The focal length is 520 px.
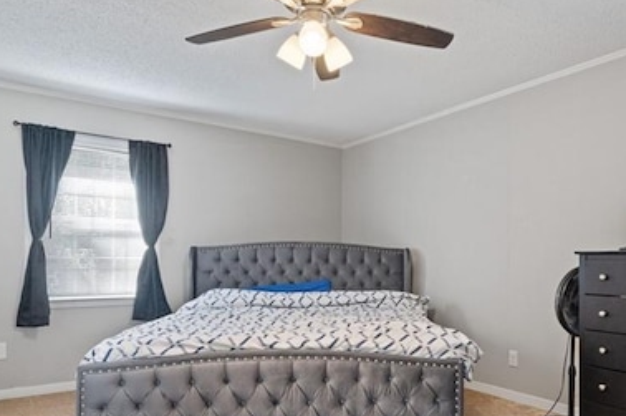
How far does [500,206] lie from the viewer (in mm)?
4292

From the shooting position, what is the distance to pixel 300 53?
9.11 feet

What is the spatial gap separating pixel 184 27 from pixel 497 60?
211cm

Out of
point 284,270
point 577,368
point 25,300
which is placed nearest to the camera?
point 577,368

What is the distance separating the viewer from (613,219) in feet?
11.3

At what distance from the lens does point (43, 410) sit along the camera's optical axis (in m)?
4.10

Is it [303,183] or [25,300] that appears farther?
[303,183]

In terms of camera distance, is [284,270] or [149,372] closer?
[149,372]

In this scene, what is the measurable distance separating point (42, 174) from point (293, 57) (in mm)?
2938

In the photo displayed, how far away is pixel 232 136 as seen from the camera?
5.76 metres

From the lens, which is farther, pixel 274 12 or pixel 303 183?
pixel 303 183

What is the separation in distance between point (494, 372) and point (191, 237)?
319 cm

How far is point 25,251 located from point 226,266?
1.67 m

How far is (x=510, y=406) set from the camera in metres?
3.81

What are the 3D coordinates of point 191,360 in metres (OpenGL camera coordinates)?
(-0.65, -0.84, -2.86)

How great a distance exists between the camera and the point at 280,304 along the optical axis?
15.4ft

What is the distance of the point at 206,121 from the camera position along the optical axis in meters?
5.58

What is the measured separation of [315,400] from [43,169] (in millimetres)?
3236

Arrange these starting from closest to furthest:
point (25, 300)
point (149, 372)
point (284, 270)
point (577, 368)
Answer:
point (149, 372) < point (577, 368) < point (25, 300) < point (284, 270)

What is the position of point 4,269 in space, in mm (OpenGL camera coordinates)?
(-2504, -527, -4572)

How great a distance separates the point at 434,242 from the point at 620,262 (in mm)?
2271

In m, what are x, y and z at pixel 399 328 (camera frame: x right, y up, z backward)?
(0.54, -0.75, -3.11)

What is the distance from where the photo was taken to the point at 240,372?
2855 millimetres
